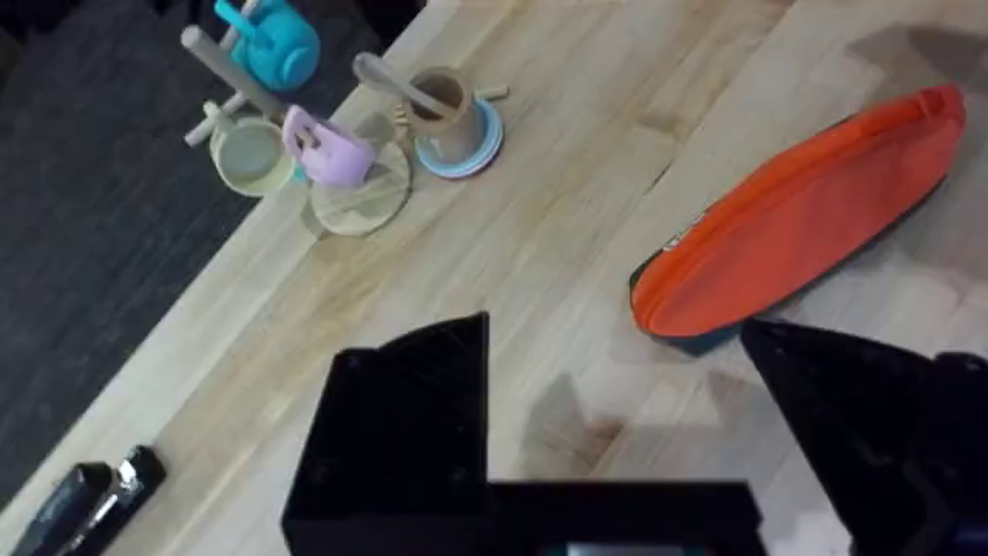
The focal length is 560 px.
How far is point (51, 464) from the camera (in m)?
0.54
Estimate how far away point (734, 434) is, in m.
0.37
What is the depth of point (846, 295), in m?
0.38
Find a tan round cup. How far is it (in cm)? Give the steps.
Position in the image: (451, 136)
Edges: (427, 70), (460, 160)
Apparent size = √((460 − 427)² + (160 − 70)²) = 96 px
Real size ≈ 7.6 cm
Distance from the camera = focal length × real size / apparent size = 560 × 7.6 / 96 = 44.3 cm
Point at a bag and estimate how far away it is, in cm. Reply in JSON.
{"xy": [825, 195], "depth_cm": 33.5}
